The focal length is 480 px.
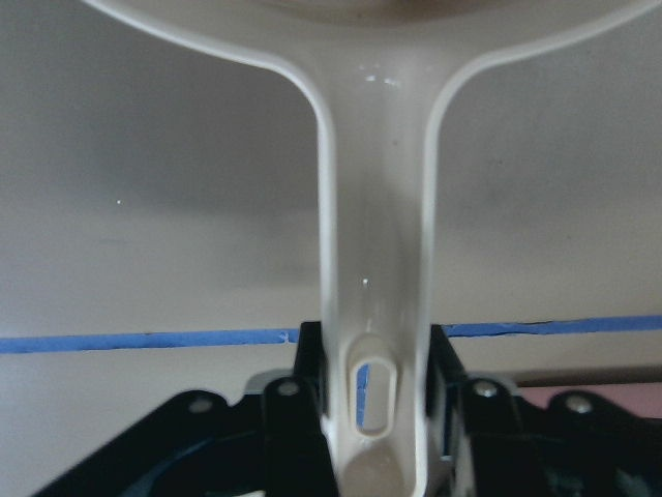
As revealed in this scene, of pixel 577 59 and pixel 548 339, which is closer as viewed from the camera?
pixel 577 59

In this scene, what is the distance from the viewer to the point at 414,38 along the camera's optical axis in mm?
150

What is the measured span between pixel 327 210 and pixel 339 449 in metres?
0.081

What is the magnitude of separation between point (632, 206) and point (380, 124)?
5.43 inches

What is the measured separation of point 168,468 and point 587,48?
20.0cm

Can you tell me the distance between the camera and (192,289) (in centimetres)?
22.2

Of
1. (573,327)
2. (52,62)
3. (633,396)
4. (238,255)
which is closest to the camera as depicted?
(52,62)

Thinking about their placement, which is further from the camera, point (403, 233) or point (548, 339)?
point (548, 339)

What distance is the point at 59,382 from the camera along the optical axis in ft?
0.793

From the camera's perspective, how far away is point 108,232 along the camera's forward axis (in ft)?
0.675

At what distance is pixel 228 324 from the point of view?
0.763ft

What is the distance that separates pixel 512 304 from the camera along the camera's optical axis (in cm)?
24.0

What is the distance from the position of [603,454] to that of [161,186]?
6.90 inches

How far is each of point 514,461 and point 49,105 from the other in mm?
193

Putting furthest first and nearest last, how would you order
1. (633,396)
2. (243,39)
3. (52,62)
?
(633,396) → (52,62) → (243,39)

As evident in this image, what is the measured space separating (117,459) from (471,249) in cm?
17.6

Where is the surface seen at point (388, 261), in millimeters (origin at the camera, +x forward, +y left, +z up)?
(167, -18, -5)

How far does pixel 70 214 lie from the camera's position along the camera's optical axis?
201 mm

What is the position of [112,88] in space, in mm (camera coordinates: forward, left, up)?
(179, 84, 60)

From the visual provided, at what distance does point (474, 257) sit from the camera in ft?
0.740

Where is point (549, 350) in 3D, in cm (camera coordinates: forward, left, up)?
(25.6, -11.4, -5.5)

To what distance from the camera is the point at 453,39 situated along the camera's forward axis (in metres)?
0.150

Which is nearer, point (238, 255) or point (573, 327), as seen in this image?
point (238, 255)
